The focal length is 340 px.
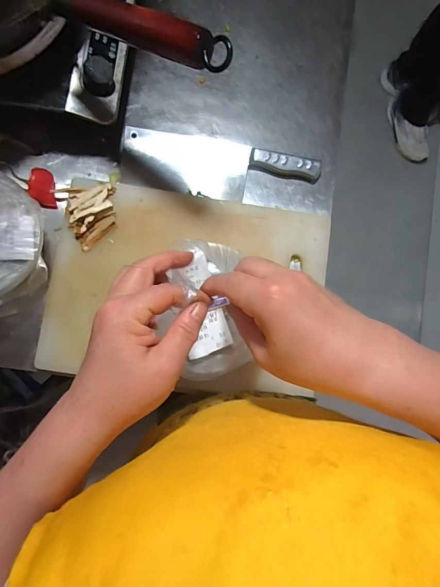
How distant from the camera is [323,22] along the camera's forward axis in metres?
0.58

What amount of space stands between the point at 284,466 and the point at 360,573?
0.06 m

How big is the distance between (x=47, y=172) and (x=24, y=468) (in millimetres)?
426

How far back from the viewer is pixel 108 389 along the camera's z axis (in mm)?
219

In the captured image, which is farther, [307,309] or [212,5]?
[212,5]

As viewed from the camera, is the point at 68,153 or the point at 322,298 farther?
the point at 68,153

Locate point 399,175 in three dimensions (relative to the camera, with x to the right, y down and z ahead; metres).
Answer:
(0.690, -0.453, 1.322)

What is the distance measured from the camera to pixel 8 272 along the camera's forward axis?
424mm

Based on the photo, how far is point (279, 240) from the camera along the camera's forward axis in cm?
51.4

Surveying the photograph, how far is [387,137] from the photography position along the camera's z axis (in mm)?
1553

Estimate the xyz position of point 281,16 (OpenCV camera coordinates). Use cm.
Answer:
(10.4, -46.9, 58.3)

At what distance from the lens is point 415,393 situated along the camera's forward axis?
0.21m

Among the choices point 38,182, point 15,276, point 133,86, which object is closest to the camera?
point 15,276

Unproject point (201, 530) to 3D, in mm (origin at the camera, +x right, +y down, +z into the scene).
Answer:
(-9, 113, 164)

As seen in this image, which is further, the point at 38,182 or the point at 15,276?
the point at 38,182

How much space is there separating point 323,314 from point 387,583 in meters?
0.13

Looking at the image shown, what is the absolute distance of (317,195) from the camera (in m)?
0.54

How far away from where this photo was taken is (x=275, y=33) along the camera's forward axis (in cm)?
57.8

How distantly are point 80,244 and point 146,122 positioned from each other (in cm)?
22.1

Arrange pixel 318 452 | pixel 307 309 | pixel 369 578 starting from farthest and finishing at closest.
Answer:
pixel 307 309, pixel 318 452, pixel 369 578

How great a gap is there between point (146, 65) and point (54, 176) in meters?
0.23

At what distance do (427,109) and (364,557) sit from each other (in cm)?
162.2

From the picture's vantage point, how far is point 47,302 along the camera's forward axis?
489 millimetres
